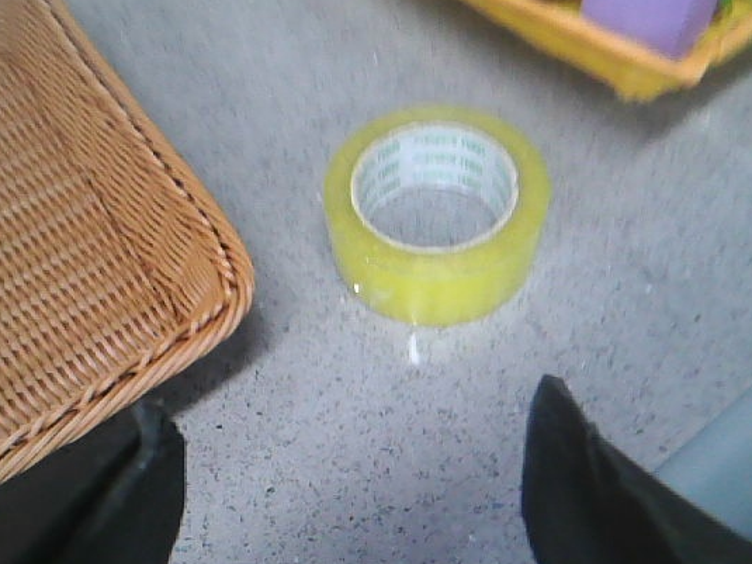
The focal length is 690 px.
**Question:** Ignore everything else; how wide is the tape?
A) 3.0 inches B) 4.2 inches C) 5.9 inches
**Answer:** B) 4.2 inches

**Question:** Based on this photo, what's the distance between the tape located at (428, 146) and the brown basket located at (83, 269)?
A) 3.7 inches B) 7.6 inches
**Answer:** B) 7.6 inches

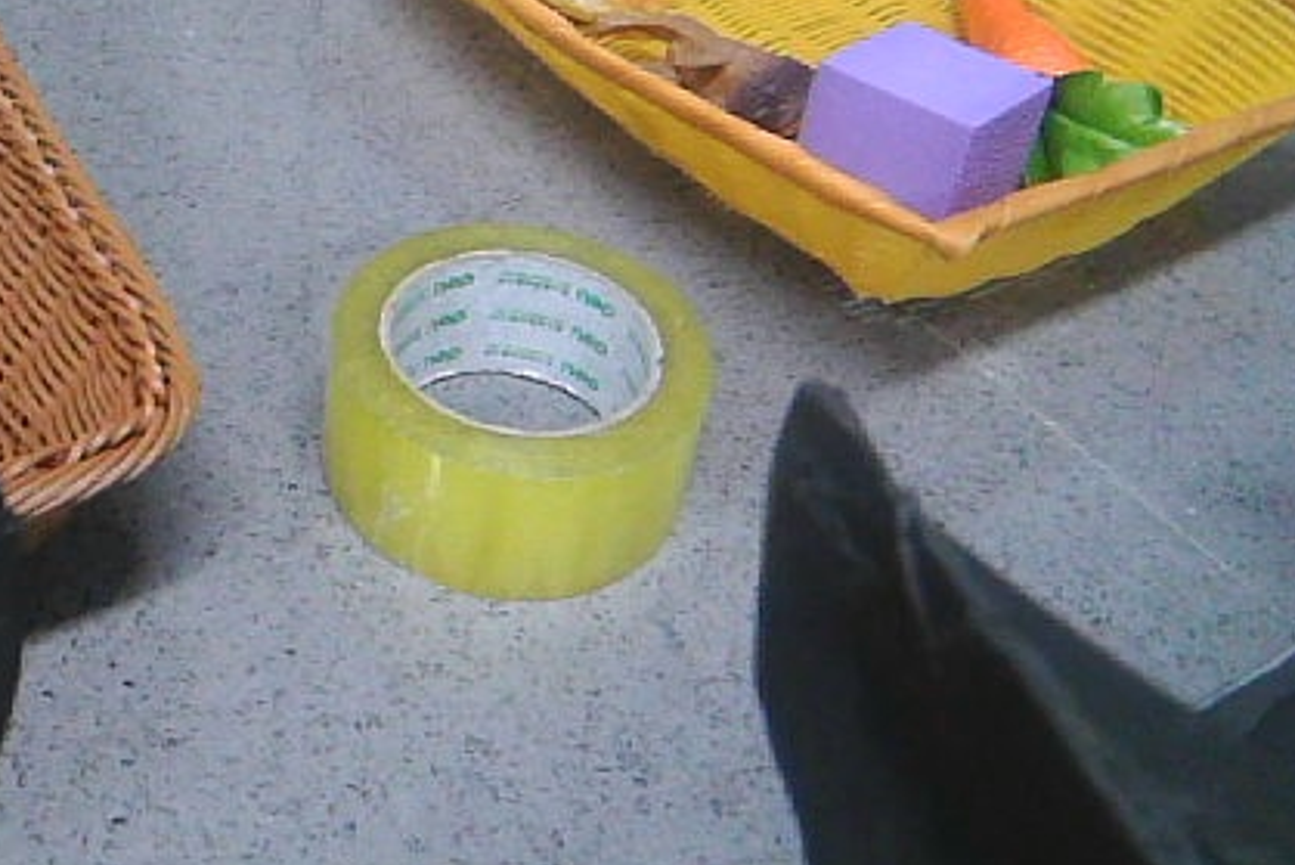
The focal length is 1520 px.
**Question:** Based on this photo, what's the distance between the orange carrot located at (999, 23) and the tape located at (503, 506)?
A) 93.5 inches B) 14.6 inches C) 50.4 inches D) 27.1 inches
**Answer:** B) 14.6 inches

